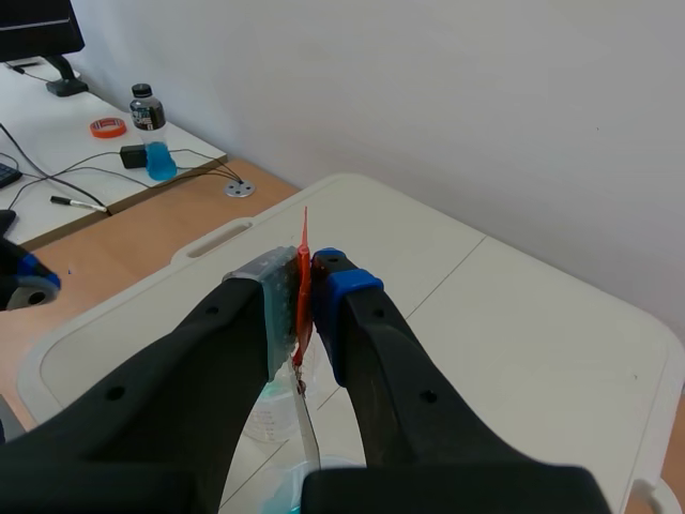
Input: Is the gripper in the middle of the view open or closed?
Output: It is closed around a thin red object.
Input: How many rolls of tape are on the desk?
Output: One roll
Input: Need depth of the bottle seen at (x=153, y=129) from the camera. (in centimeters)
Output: 96.8
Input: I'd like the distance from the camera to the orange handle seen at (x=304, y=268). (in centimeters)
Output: 12.5
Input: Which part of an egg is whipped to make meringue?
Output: The egg white
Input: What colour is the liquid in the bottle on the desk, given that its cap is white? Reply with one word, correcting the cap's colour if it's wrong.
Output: Black
